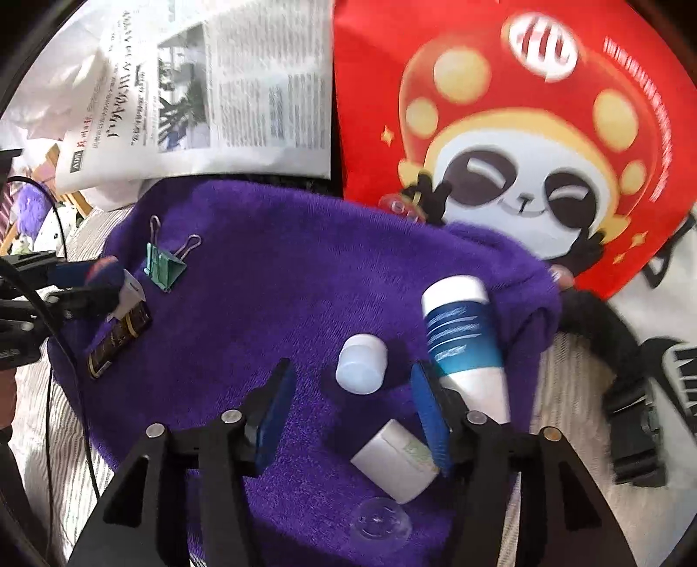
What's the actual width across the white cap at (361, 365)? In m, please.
0.023 m

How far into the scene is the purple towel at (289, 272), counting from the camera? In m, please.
0.171 m

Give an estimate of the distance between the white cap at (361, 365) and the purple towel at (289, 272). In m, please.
0.083 m

